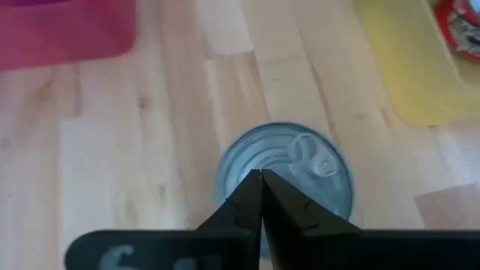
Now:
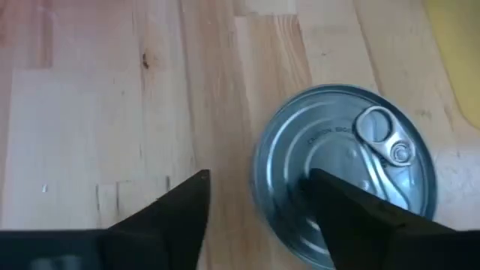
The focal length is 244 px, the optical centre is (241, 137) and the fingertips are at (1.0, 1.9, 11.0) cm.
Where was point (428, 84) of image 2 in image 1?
[365, 92]
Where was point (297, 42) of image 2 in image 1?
[254, 72]
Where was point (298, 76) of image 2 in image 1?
[254, 98]
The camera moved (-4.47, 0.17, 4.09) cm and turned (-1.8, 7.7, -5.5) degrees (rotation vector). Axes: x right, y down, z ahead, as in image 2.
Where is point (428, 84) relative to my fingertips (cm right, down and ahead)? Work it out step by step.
In image 1: (365, 92)
Lens distortion: small
With the camera's turn undone = (365, 92) rotated by (1.8, -7.7, 5.5) degrees = (331, 97)
Shift in x = 331 - 428 = -97 px
Pixels from centre = 331 - 241 = 90 px
Depth = (focal length * move right - pixels from centre * move ahead) / shift = (244 * (-4.47) - 90 * 4.09) / (-97) = (-1090.68 - 368.1) / (-97) = -1458.78 / (-97) = 15.0 cm
Right of the camera ~ 11.7 cm
Down from the camera ~ -3.3 cm
Offset = (right, down, depth) - fingertips = (11.7, -3.3, 15.0) - (1.0, 1.9, 11.0) = (10.7, -5.2, 4.0) cm
Between the fingers? no
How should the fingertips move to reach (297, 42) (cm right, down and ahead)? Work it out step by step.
In image 1: (254, 72)
Lens distortion: small
With the camera's turn undone = (254, 72) rotated by (1.8, -7.7, 5.5) degrees = (228, 64)
Shift in x = 228 - 297 = -69 px
Pixels from centre = 228 - 241 = -13 px
Depth = (focal length * move right - pixels from centre * move ahead) / shift = (244 * (-4.47) - (-13) * 4.09) / (-69) = (-1090.68 - (-53.17)) / (-69) = -1037.51 / (-69) = 15.0 cm
Right of the camera = (x - centre x) * depth / focal length = (297 - 241) * 15.0 / 244 = 3.4 cm
Down from the camera = (y - centre y) * depth / focal length = (42 - 137) * 15.0 / 244 = -5.8 cm
Offset = (right, down, depth) - fingertips = (3.4, -5.8, 15.0) - (1.0, 1.9, 11.0) = (2.4, -7.7, 4.0) cm
Between the fingers? no
